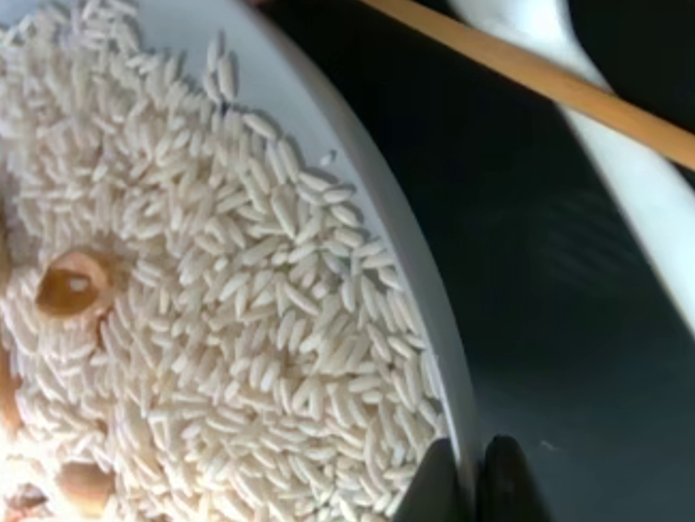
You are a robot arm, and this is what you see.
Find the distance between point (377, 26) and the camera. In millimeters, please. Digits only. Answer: 197
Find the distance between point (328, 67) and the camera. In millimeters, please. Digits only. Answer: 207
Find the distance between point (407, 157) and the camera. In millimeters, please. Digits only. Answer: 200
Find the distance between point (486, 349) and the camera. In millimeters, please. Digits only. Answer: 201
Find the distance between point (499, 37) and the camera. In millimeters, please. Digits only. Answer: 177
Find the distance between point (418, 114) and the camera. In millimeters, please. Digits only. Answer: 196
